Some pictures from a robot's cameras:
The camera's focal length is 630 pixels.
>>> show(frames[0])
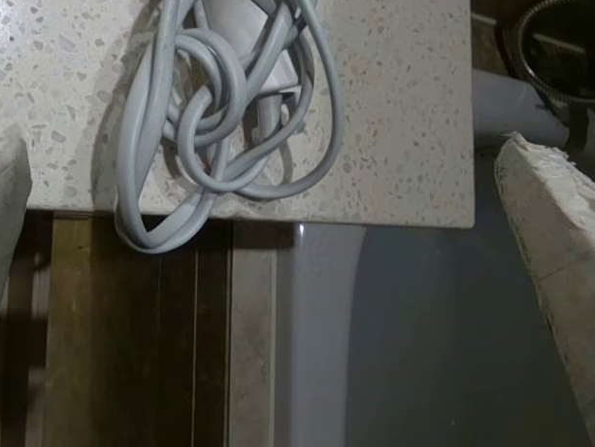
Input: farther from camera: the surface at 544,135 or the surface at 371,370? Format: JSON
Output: {"estimate": "surface at 544,135"}
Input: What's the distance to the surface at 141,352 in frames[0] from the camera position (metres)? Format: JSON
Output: {"estimate_m": 0.666}
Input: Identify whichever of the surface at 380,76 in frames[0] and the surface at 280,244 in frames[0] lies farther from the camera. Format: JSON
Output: {"estimate": "surface at 280,244 in frames[0]"}
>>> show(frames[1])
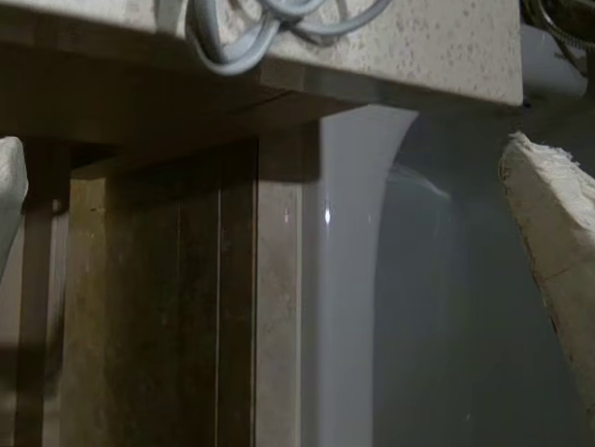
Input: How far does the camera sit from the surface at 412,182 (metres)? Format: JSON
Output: {"estimate_m": 1.105}
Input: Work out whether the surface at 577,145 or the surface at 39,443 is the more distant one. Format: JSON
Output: {"estimate": "surface at 577,145"}
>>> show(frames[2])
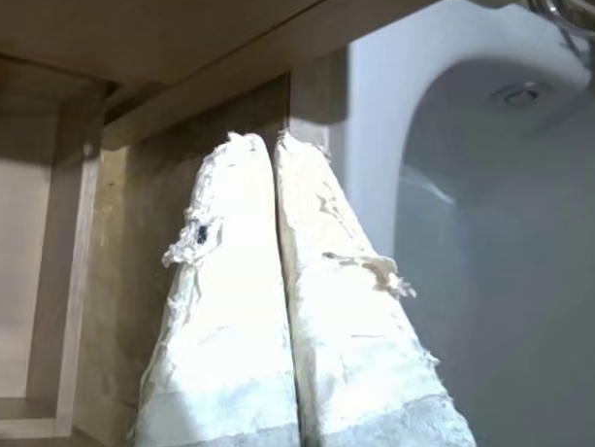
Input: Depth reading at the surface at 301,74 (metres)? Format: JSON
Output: {"estimate_m": 0.561}
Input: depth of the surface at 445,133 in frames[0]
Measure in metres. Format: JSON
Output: {"estimate_m": 0.326}
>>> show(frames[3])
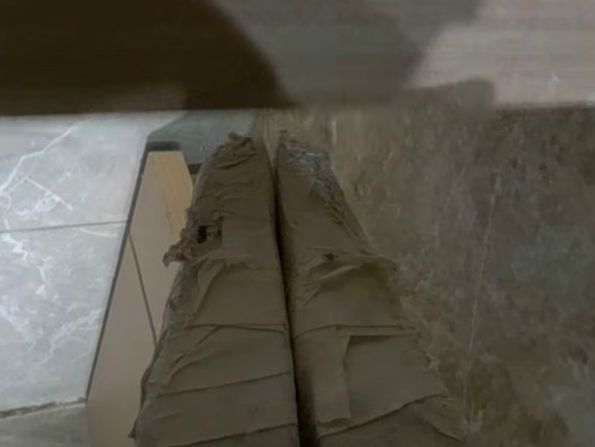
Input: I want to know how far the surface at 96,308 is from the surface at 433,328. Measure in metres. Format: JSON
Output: {"estimate_m": 0.688}
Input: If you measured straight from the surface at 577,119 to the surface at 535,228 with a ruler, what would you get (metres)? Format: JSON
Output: {"estimate_m": 0.074}
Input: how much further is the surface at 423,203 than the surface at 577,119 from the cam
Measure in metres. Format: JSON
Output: {"estimate_m": 0.142}
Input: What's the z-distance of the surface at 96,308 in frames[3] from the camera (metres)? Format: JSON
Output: {"estimate_m": 1.032}
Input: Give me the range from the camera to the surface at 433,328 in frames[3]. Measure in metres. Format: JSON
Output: {"estimate_m": 0.512}
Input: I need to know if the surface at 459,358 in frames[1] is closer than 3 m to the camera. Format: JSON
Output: {"estimate": true}
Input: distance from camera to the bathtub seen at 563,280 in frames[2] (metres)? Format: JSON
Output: {"estimate_m": 1.081}
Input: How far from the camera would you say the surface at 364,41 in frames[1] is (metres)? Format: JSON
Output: {"estimate_m": 0.265}
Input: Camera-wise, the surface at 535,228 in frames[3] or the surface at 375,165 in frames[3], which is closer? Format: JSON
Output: {"estimate": "surface at 535,228 in frames[3]"}
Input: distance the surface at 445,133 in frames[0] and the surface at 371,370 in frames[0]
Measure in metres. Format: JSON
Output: {"estimate_m": 0.370}
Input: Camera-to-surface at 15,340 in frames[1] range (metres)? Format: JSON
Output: {"estimate_m": 0.685}
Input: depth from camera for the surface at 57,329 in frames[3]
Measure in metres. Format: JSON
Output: {"estimate_m": 1.036}
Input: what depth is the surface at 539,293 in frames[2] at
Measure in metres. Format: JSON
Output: {"estimate_m": 1.107}
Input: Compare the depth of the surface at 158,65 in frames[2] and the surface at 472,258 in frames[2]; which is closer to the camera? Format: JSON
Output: {"estimate": "surface at 158,65 in frames[2]"}
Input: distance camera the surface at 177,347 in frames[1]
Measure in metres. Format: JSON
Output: {"estimate_m": 0.627}
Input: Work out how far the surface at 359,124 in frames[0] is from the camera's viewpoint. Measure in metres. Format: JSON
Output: {"estimate_m": 0.290}
